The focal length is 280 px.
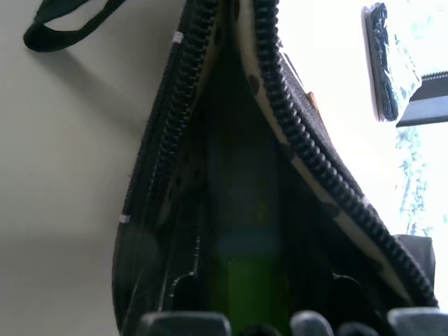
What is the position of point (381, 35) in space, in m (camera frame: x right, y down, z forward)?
(0.220, -0.181, 0.374)

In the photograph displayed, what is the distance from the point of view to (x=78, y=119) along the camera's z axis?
9.5cm

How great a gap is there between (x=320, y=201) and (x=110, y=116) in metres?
0.081

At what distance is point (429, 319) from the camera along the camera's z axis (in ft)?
0.167

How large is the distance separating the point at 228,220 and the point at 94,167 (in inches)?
2.14

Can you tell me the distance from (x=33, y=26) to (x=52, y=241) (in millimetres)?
69

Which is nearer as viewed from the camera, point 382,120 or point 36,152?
point 36,152

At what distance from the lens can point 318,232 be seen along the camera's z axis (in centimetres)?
6.6

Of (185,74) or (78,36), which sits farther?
(78,36)

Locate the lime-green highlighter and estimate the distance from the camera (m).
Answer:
(244, 294), 0.069 m

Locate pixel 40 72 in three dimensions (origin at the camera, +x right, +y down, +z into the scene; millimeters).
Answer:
(-58, -30, 87)

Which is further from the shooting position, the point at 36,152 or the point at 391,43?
the point at 391,43

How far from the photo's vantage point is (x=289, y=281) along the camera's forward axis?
0.072 metres

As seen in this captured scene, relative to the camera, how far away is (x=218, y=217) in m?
0.075

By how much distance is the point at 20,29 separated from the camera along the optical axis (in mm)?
84

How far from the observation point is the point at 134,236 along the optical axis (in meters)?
0.062

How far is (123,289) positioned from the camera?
0.062 metres

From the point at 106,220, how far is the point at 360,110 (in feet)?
1.159
